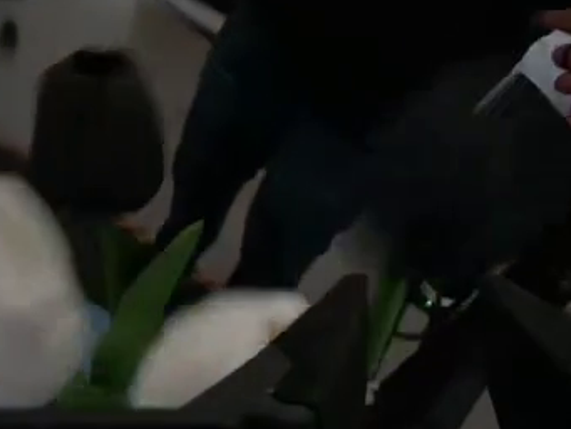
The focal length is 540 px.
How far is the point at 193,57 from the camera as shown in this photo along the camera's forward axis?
2312 mm

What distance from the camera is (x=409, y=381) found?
0.283 metres

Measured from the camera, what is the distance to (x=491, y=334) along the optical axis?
9.1cm

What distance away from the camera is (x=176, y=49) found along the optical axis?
230.1 centimetres

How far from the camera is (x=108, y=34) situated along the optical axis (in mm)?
2165

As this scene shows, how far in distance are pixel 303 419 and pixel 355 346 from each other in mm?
26

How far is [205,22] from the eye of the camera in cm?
245.0

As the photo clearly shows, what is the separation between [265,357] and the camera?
2.86 inches

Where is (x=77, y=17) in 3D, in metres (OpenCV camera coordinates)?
(-0.752, -0.729, 2.154)

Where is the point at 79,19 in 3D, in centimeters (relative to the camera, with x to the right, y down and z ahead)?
(-74.5, -72.2, 215.0)

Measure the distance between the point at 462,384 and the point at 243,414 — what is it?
0.778ft

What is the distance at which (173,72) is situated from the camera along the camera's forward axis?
2183mm

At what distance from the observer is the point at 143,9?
2.386 metres

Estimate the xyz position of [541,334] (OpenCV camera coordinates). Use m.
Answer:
(0.036, 0.017, 0.072)
